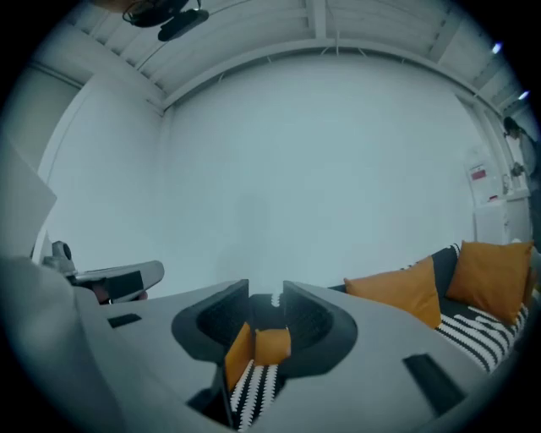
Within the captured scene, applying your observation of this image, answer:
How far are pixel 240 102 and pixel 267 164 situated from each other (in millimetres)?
737

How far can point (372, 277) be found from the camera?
45.4 cm

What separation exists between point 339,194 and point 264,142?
1.918 feet

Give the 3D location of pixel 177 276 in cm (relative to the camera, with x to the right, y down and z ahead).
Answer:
(-72.8, 46.7, 81.8)

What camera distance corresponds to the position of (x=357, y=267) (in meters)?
0.57

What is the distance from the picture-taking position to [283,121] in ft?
2.56

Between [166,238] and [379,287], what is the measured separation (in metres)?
1.43

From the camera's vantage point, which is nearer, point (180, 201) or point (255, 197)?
point (255, 197)

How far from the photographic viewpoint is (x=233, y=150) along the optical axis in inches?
33.05

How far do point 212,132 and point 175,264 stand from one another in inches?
44.24

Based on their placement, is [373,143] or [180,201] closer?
[373,143]

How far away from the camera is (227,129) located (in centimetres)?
88.1

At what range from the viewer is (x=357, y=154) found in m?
0.64

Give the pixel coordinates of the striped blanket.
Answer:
[482, 334]

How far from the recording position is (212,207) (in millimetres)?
822

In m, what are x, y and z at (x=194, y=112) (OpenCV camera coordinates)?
(-0.809, -1.118, 1.030)

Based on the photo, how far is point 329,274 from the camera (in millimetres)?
606

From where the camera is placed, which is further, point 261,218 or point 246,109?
point 246,109
